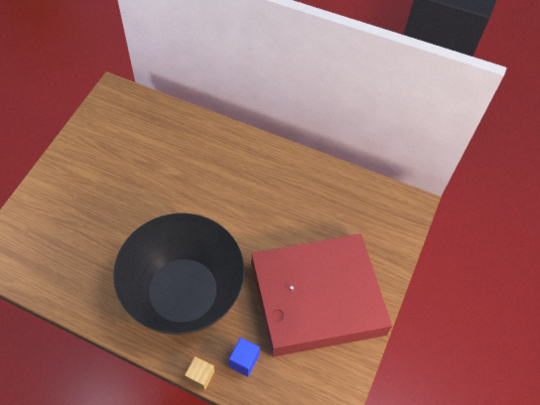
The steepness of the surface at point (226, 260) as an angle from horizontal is 57°.
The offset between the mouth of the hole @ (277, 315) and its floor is 0.004 m.
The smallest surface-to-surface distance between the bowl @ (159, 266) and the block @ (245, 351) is 0.046 m.
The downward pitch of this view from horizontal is 59°.
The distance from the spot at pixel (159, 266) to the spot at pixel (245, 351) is 0.242 m.
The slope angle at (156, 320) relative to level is 52°.
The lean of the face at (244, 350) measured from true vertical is 90°.
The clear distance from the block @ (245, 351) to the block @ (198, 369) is 0.026 m.
